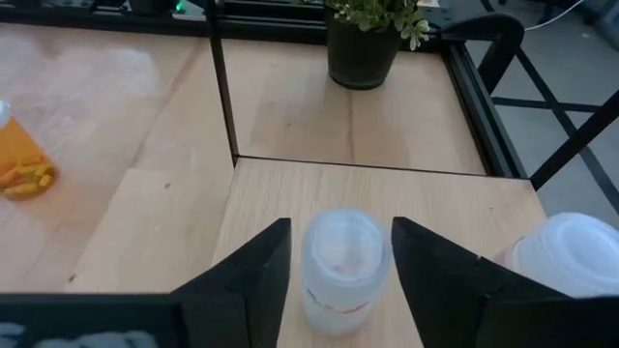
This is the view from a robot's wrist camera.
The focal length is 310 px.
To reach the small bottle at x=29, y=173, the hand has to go left.
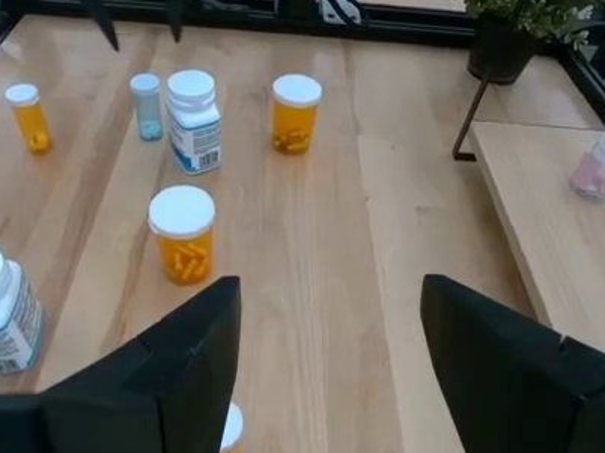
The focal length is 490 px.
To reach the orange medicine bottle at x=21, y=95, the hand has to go left.
